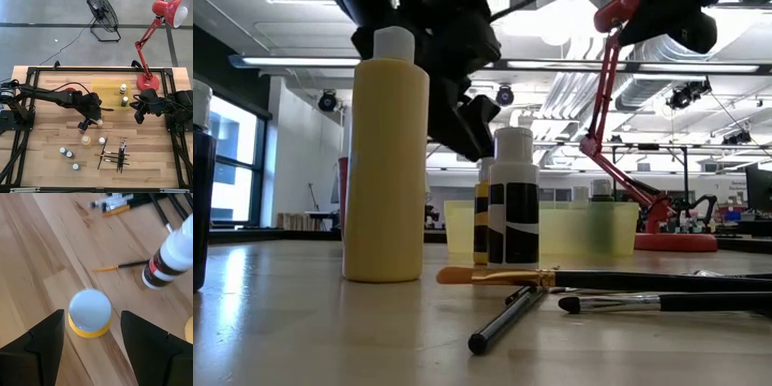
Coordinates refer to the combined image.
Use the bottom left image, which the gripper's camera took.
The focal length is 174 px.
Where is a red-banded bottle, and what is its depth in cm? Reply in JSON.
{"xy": [179, 252], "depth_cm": 13.6}
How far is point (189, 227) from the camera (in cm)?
12.2
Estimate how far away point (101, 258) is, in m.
0.227
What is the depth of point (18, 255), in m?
0.238
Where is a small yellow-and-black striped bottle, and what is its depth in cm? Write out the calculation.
Position in the image: (89, 313)
Endpoints: (69, 312), (111, 314)
Size in the image = √((111 - 69)² + (314 - 312)²) = 42 px
True size ≈ 2.7 cm
Distance = focal length · true size / size in the image = 174 · 2.7 / 42 = 11.2 cm
